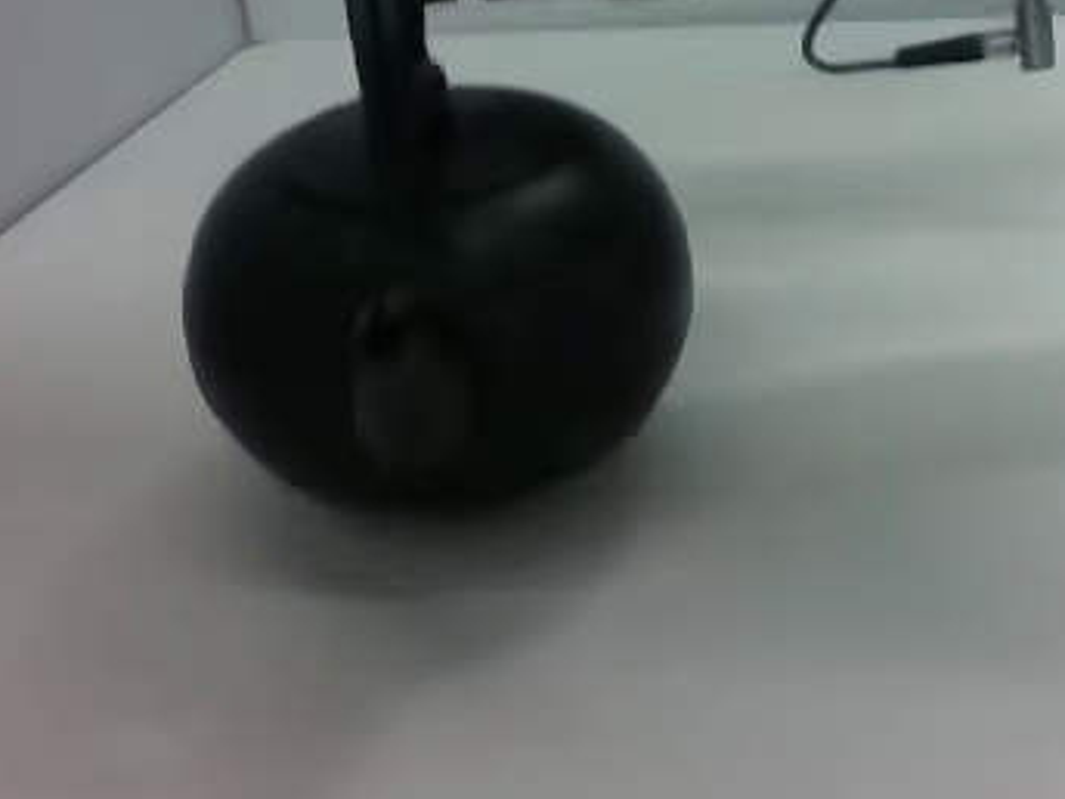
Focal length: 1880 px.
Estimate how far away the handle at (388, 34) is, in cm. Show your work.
True size ≈ 1.9 cm
Endpoints: (350, 41), (426, 28)
Size in the image = sqrt((426 - 350)^2 + (41 - 28)^2) = 77 px
Distance = focal length * true size / size in the image = 1880 * 1.9 / 77 = 46.4 cm
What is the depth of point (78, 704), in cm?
44.0
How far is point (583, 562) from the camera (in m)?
0.470
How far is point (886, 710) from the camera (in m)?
0.404
